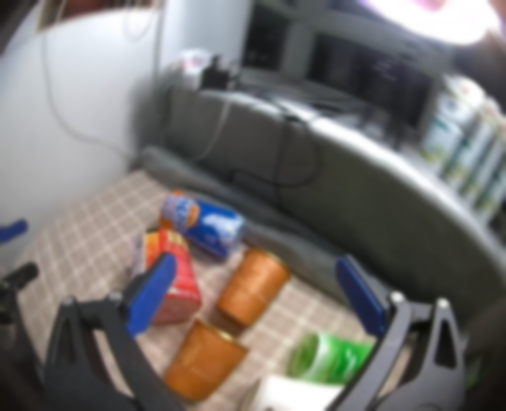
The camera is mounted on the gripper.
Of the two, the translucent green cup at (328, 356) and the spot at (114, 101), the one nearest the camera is the translucent green cup at (328, 356).
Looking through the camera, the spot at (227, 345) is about 14.0 cm away.
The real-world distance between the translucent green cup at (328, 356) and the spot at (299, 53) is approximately 107.5 cm.
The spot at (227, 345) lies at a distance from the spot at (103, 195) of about 38.1 cm.
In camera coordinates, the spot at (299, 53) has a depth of 72.9 cm.
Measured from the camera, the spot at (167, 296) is 15.1 cm away.
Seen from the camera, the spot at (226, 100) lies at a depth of 26.9 cm.
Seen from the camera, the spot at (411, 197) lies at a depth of 17.0 cm.
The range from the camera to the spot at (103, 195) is 32.4 cm.
